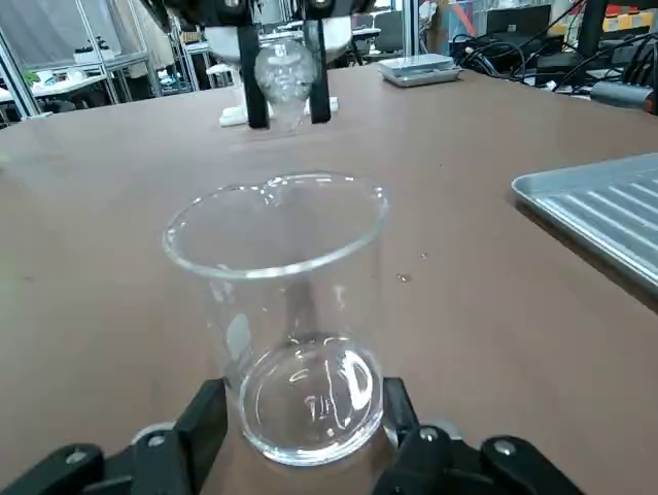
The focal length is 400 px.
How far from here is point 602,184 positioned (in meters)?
0.336

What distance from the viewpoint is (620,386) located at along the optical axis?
173mm

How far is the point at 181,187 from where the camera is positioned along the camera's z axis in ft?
1.553

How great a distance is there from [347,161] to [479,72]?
0.623 metres

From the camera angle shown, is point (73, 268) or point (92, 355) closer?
point (92, 355)

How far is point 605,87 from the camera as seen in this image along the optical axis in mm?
586

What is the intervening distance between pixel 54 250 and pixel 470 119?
54.0cm

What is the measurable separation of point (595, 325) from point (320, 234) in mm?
153

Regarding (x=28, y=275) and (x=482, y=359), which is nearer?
(x=482, y=359)

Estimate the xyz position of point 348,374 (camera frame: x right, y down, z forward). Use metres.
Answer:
(0.009, 0.060, 0.186)

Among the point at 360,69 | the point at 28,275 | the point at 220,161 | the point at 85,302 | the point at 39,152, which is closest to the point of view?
the point at 85,302

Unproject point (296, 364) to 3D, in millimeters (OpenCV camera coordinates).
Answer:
(-15, 55, 187)

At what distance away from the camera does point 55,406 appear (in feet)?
0.662

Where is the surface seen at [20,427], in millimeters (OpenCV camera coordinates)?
(-151, 88, 193)

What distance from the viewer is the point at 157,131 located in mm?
776

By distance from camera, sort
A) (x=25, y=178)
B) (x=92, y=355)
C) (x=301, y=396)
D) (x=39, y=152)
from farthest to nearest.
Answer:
1. (x=39, y=152)
2. (x=25, y=178)
3. (x=92, y=355)
4. (x=301, y=396)

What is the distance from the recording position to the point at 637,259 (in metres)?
0.246

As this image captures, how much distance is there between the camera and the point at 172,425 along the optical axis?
0.115 m

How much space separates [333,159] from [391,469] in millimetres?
440

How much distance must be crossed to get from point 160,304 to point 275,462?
5.90 inches

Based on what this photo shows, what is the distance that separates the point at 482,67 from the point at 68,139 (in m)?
0.901

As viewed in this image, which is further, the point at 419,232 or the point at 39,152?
the point at 39,152

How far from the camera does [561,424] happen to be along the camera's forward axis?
16.2 centimetres
